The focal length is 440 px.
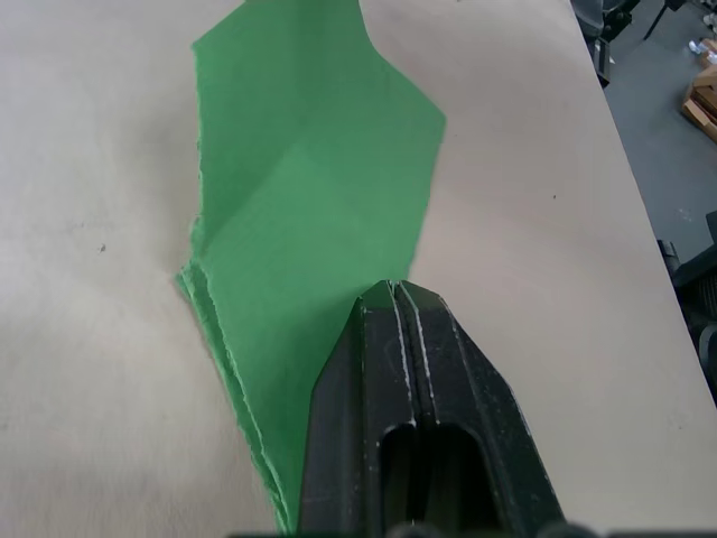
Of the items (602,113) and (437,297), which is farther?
(602,113)

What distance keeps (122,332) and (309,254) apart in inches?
1.58

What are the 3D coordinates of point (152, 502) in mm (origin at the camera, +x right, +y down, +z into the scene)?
(-33, 39, 72)

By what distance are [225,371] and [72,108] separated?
3.02 inches

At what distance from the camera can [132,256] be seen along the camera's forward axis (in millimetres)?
92

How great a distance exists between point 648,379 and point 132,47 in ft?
0.57

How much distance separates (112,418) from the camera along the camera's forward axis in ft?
0.25

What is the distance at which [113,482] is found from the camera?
0.237ft

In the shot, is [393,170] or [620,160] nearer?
[393,170]

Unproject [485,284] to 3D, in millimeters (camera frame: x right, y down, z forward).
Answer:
(36, 5, 122)

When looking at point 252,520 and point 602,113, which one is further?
point 602,113

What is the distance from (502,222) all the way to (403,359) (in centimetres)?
8.5

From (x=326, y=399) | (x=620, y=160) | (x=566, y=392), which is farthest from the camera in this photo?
(x=620, y=160)

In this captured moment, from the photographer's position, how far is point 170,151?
10.7cm

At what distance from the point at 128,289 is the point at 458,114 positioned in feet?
0.41

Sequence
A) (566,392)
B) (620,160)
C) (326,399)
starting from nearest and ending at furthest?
1. (326,399)
2. (566,392)
3. (620,160)

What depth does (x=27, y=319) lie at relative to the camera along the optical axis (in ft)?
0.26

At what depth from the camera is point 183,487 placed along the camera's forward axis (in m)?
0.07

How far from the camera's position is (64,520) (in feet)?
0.22

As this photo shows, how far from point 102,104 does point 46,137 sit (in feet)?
0.05

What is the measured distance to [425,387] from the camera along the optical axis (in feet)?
0.20

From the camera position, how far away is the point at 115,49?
121 millimetres

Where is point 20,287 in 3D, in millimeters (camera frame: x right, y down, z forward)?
(-63, 4, 83)
